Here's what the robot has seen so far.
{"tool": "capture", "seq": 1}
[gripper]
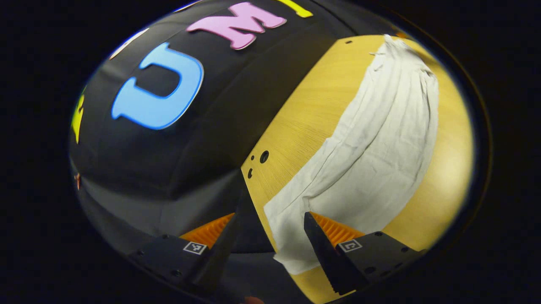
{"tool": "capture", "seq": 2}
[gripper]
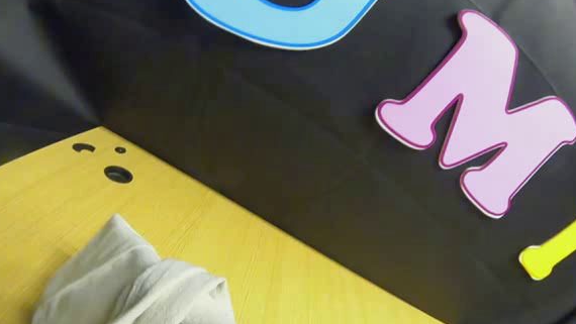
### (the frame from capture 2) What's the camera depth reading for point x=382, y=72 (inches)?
The camera is 18.8 inches from point x=382, y=72.

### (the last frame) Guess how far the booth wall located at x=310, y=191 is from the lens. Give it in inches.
23.6 inches, roughly.

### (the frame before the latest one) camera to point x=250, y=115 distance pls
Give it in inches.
The camera is 20.1 inches from point x=250, y=115.

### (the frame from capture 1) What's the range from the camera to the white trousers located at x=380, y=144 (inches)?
Around 7.1 inches.

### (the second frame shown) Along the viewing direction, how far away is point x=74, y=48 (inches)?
Approximately 20.6 inches.

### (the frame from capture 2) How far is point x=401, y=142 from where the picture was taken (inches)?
Around 20.4 inches.

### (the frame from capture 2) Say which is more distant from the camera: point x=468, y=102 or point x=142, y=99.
Point x=142, y=99 is the more distant one.

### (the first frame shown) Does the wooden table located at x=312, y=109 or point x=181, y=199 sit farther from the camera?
Point x=181, y=199 is more distant.

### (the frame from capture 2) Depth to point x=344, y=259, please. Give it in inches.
25.7 inches.

